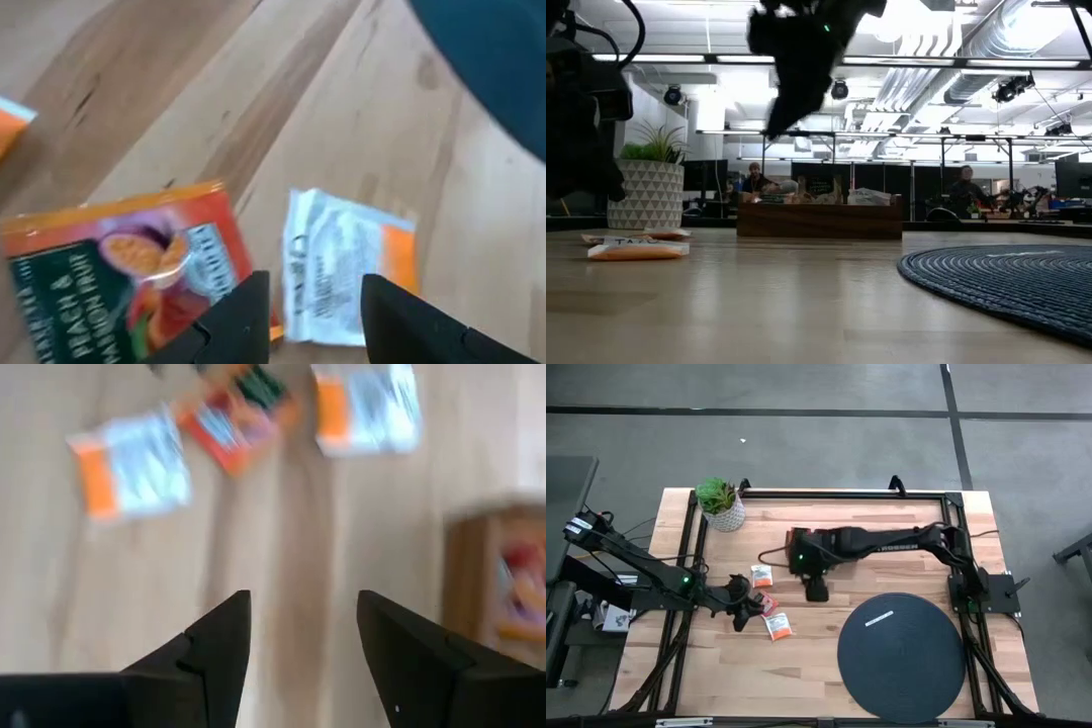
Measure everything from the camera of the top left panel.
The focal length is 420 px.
Question: Check the distance from my fingertips to the white-and-orange sachet located at x=341, y=283. (in m) Use a full sentence.
Answer: The distance separating the white-and-orange sachet located at x=341, y=283 from the fingertips is 0.075 m.

Question: Forward gap along the tool axis between gripper tips and the orange fruit-printed sachet located at x=116, y=289? (in m) Use a full sentence.
Answer: The orange fruit-printed sachet located at x=116, y=289 lies ahead of the gripper tips, along the gripper axis, by 0.023 m.

Question: Give me the side offset to the orange fruit-printed sachet located at x=116, y=289, measured from the fingertips. (in m) Use a full sentence.
Answer: The lateral move that lines the hand up with the orange fruit-printed sachet located at x=116, y=289 is 0.065 m to the left.

